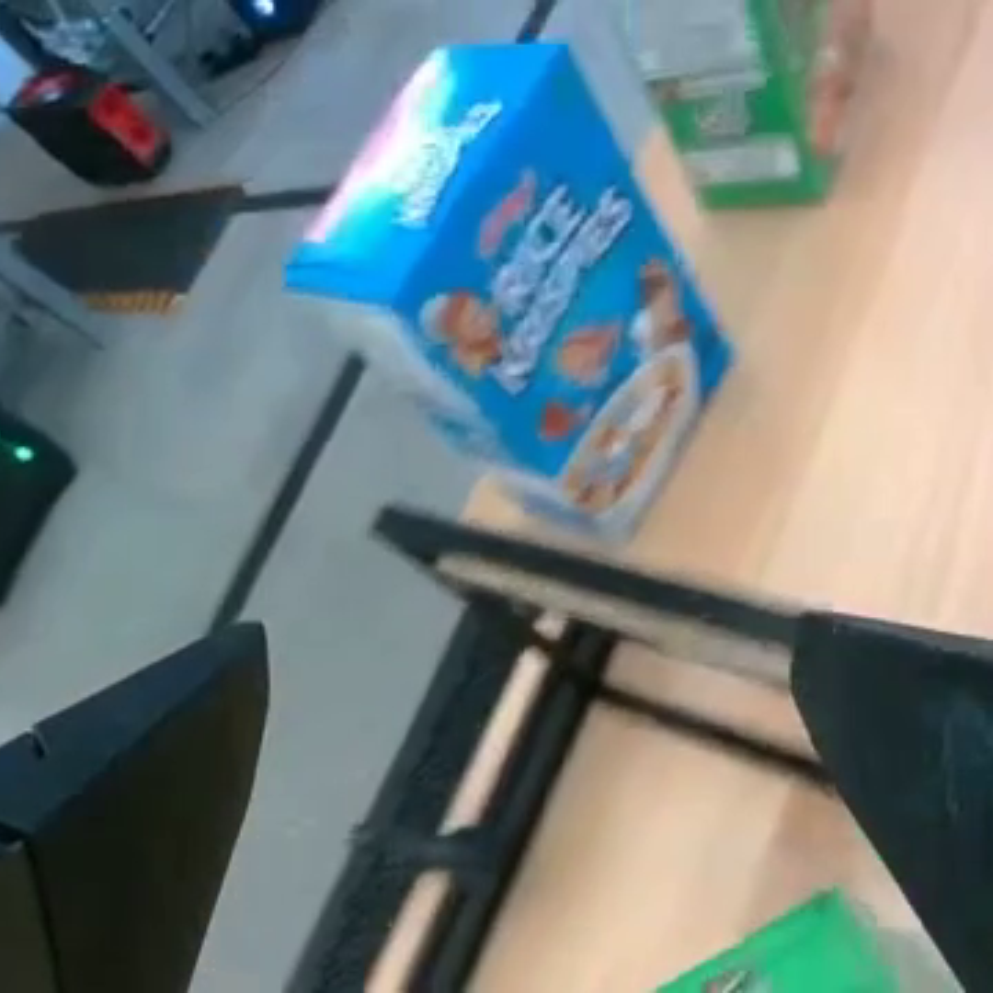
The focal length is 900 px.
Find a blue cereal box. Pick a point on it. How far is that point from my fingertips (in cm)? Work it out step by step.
Where the fingertips would meet: at (527, 661), depth ≈ 11.0 cm
Blue cereal box: at (495, 271), depth ≈ 20.5 cm
Forward = object depth − fingertip depth = 20.5 − 11.0 = 9.5 cm
Right of the fingertips ≈ 0.2 cm
Down from the fingertips ≈ -7.3 cm
Total distance = √(forward² + right² + down²) = √(9.5² + 0.2² + (-7.3)²) = 12.0 cm
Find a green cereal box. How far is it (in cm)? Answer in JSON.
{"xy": [746, 59], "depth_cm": 24.9}
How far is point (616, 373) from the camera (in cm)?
24.4
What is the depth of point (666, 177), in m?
0.33
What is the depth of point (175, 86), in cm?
337.5
